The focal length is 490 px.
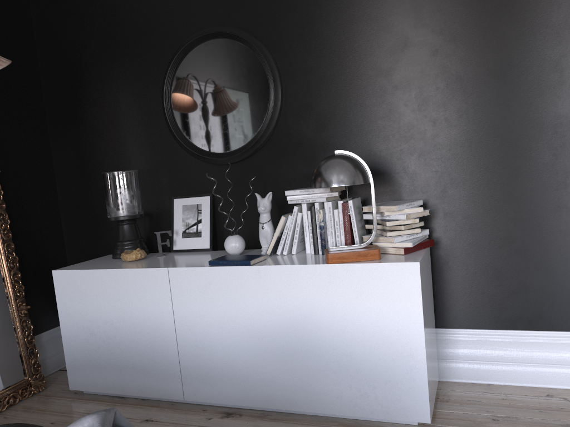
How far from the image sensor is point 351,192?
317cm

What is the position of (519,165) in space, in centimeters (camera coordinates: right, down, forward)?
(133, -33, 280)

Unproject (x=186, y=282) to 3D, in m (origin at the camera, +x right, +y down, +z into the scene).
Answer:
(-0.59, 0.35, 2.93)

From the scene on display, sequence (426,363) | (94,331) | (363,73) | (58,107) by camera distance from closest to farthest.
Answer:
1. (426,363)
2. (363,73)
3. (94,331)
4. (58,107)

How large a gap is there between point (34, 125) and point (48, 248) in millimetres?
972

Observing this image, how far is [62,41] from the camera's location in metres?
3.84

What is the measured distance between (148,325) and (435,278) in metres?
1.80

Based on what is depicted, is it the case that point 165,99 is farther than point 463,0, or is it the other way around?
point 165,99

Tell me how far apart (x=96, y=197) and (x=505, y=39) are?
3.08m

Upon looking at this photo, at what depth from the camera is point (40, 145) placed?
12.9 feet

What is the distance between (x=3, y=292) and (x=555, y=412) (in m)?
3.49

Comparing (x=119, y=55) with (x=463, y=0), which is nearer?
(x=463, y=0)

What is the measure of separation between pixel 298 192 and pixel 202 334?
1025mm

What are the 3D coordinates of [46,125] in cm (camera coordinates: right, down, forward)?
(-193, -79, 399)

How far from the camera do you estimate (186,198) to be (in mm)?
3589

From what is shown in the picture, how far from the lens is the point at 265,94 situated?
10.7 ft

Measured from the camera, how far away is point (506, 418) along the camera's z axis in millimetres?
2572

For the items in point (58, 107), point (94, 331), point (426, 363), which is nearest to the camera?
point (426, 363)

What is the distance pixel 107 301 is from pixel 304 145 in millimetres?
1623

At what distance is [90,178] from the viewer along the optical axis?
3.91m

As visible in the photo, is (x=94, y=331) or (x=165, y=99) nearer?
(x=94, y=331)

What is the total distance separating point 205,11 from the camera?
337 centimetres

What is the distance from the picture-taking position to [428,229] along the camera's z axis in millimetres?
2854
